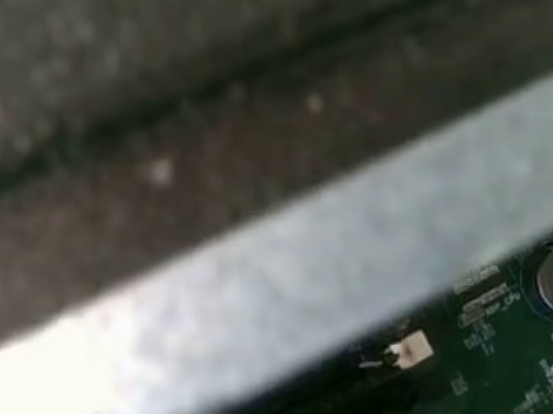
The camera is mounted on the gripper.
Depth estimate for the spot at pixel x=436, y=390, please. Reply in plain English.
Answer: I'd estimate 17.5 cm.
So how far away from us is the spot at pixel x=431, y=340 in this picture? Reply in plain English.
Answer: Looks like 17.5 cm.
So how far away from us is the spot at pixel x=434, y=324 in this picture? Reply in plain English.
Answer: Approximately 17.9 cm.
